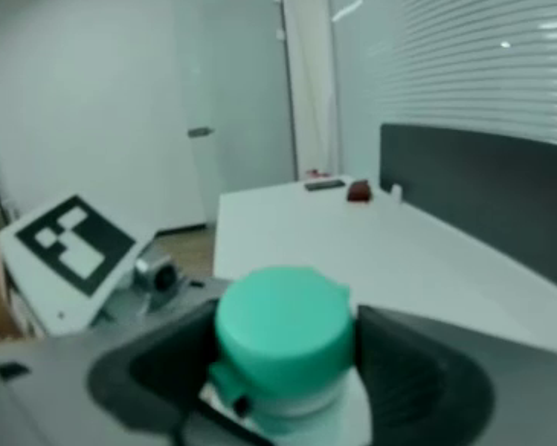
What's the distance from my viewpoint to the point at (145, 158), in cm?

196.0

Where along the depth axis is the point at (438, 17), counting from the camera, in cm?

38.0

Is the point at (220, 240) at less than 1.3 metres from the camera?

yes

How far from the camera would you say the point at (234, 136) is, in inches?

75.5

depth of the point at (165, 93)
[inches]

69.8

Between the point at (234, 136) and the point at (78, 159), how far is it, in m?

1.624

